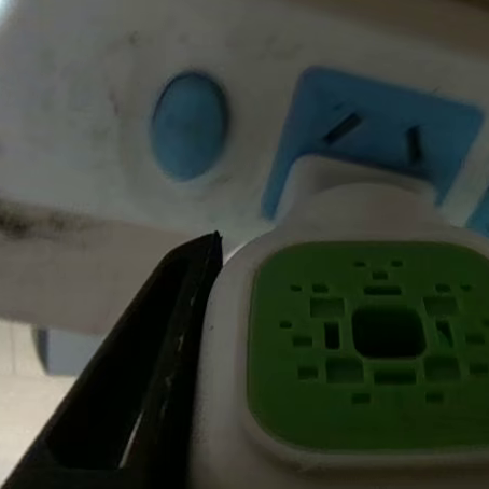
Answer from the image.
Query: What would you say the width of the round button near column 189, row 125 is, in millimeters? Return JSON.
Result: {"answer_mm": 14}
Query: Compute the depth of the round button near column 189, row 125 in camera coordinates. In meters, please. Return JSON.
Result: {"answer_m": 0.129}
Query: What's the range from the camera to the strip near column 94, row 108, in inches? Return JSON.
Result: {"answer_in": 5.0}
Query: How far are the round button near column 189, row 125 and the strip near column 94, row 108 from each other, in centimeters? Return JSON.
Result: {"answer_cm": 1.7}
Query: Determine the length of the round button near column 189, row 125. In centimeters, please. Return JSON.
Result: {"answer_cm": 2.0}
